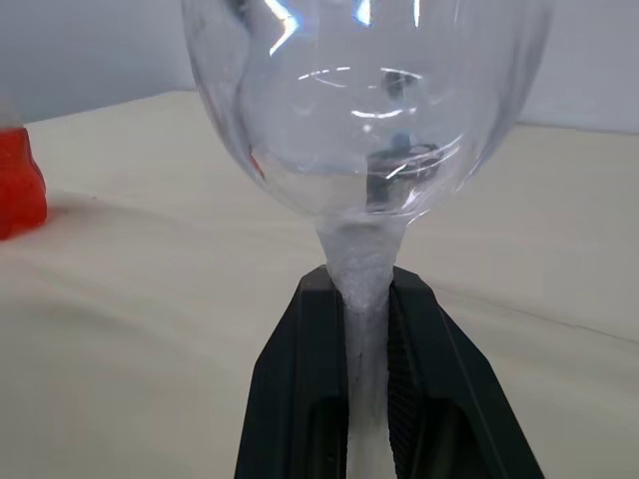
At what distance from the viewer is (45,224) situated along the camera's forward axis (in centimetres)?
29.7

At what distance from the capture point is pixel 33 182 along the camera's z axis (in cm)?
27.7

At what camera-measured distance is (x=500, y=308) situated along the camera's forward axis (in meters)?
0.194

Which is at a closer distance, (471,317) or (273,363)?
(273,363)

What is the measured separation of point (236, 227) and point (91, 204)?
143 mm

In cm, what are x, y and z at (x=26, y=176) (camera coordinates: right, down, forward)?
(-20.3, -4.4, 27.2)

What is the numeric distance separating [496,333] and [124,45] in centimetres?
90.5

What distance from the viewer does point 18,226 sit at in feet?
0.918

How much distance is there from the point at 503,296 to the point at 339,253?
153 mm

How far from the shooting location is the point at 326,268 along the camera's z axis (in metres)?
0.085

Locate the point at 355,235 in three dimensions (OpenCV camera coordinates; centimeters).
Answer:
(0.9, -0.1, 8.6)

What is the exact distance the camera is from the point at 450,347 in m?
0.066

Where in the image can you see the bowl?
(364,111)

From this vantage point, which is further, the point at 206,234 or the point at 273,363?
the point at 206,234

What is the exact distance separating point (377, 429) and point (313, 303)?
0.031m

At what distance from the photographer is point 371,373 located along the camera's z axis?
0.254 feet

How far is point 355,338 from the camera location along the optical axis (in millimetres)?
76

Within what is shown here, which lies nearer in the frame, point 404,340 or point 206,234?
point 404,340
